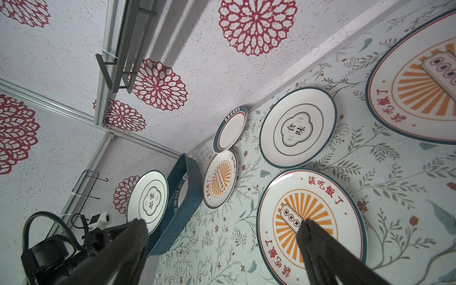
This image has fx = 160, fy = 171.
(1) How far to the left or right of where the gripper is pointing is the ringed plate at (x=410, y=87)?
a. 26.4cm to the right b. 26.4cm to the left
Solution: a
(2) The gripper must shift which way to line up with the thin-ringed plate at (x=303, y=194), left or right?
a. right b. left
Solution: a
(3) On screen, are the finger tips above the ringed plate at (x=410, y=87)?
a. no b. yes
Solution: a
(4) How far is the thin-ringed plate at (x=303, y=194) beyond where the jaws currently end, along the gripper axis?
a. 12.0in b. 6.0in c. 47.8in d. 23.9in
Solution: b
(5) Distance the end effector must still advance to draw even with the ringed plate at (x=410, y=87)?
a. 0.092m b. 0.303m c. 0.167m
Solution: c
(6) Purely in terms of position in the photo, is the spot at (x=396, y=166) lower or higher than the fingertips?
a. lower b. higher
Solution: b
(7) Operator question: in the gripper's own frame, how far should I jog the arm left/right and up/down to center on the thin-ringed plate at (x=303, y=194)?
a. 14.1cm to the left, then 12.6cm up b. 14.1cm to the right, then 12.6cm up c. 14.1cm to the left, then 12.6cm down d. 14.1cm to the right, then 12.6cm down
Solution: d
